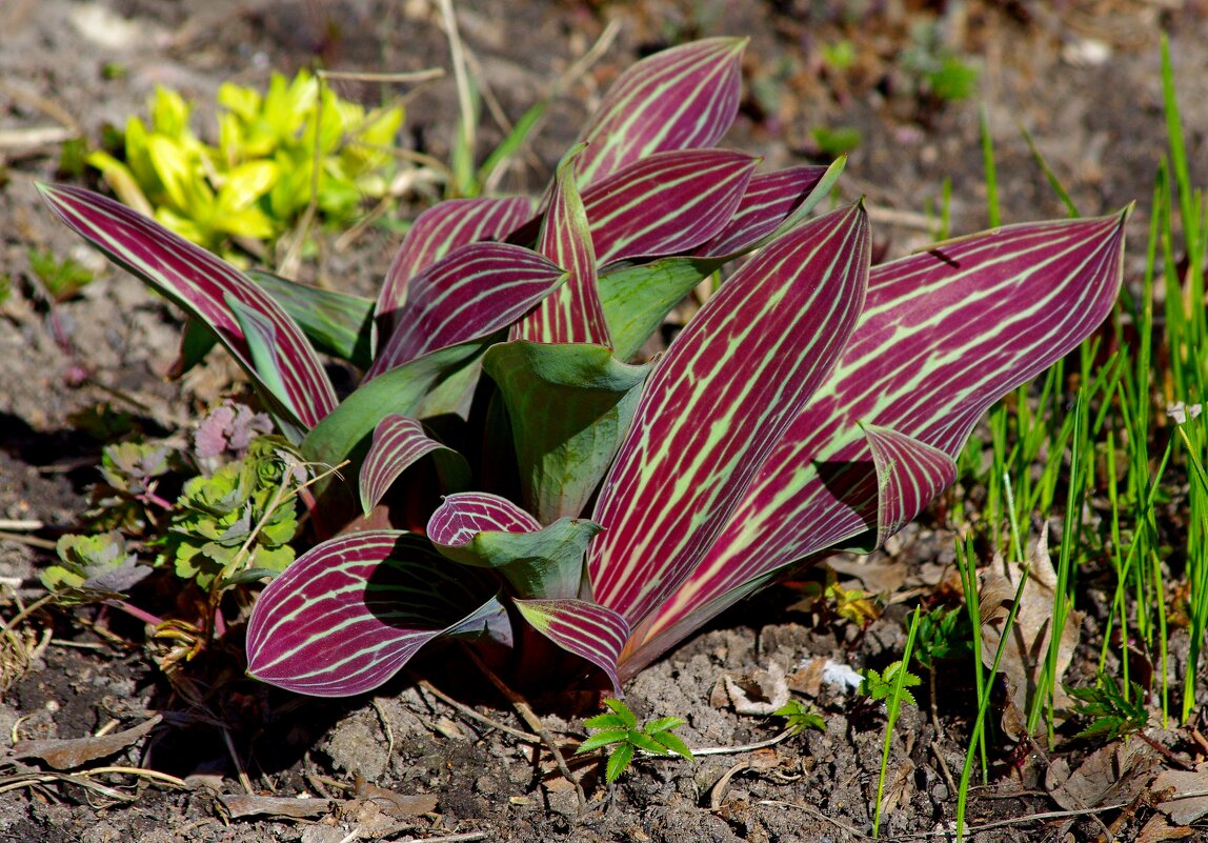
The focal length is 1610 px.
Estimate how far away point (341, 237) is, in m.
0.679
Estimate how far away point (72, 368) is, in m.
0.611
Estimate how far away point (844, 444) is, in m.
0.466
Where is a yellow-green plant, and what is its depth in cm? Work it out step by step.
Location: (253, 162)
Edge pixels: (105, 177), (393, 140)
Size in pixels = sqrt((393 - 105)^2 + (177 - 140)^2) = 290 px
True size ≈ 11.6 cm
Depth = focal length * true size / size in pixels = 1610 * 11.6 / 290 = 64.4 cm
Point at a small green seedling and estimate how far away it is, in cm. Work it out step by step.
Location: (630, 738)
Edge pixels: (580, 744), (691, 750)
Size in pixels = sqrt((691 - 580)^2 + (750 - 744)^2) = 111 px
True size ≈ 3.0 cm
Depth = focal length * true size / size in pixels = 1610 * 3.0 / 111 = 43.5 cm
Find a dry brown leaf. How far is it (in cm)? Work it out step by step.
Location: (1026, 624)
Edge pixels: (1019, 736), (1041, 530)
Size in pixels = sqrt((1041 - 1019)^2 + (736 - 530)^2) = 207 px
True size ≈ 6.2 cm
Depth = focal length * true size / size in pixels = 1610 * 6.2 / 207 = 48.2 cm
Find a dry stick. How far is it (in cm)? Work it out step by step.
Location: (531, 723)
Edge pixels: (468, 647), (586, 805)
Size in pixels = sqrt((586 - 468)^2 + (805 - 647)^2) = 197 px
True size ≈ 5.8 cm
Depth = focal length * true size / size in pixels = 1610 * 5.8 / 197 = 47.4 cm
